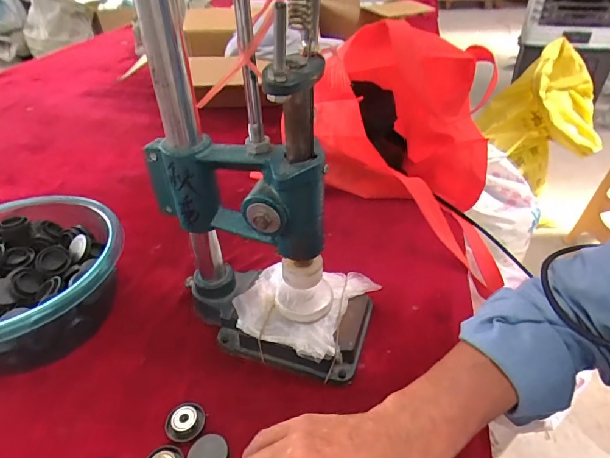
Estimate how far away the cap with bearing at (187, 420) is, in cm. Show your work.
Edge pixels: (165, 422), (205, 422)
True size ~ 3.6 cm
Apparent size = 205 - 165 = 40 px
Focal length ~ 400 px
Depth = focal length * true size / apparent size = 400 * 3.6 / 40 = 36.0 cm
